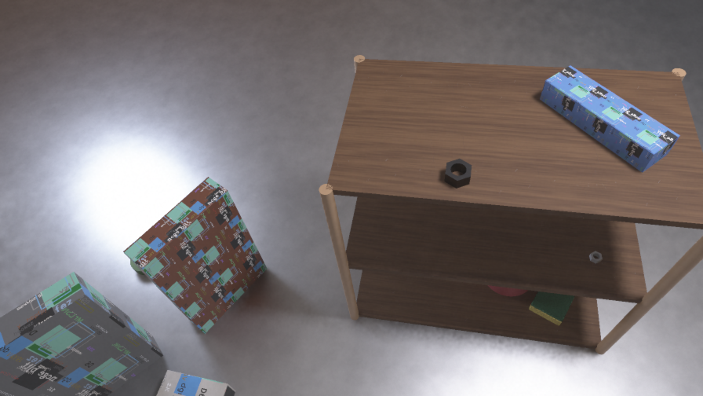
Query: Please give distance of the box at 200,254 from the nut at 459,167. A rough figure will do.
Result: Close to 20 in.
Query: Estimate depth: the nut at 459,167. A rough figure will do.
Result: That's 25 in.
Query: Taking depth into account, what's the distance between the spot at 30,351 and the spot at 92,83? A rough figure will do.
Result: They're about 41 in apart.
Query: does the spot at 92,83 sit closer to the lens than the box at 200,254 does
(Y/N)
Result: N
Query: Depth estimate for the spot at 476,288, please. A rough figure will do.
Result: Maybe 40 in.
